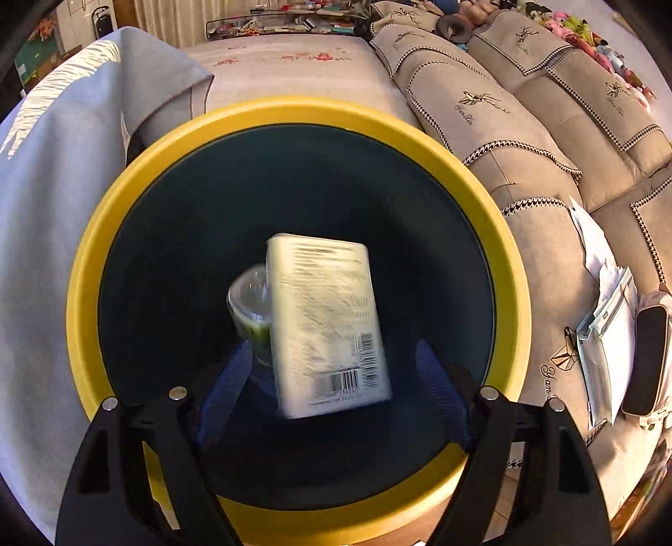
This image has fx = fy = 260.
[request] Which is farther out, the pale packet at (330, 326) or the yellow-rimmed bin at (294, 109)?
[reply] The yellow-rimmed bin
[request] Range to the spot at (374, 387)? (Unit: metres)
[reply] 0.103 m
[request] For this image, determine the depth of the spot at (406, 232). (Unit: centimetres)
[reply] 17.0 cm
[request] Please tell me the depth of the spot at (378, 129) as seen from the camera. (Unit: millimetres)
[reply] 138 mm
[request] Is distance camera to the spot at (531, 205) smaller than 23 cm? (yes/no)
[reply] No
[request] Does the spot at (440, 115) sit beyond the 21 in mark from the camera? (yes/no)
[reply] Yes
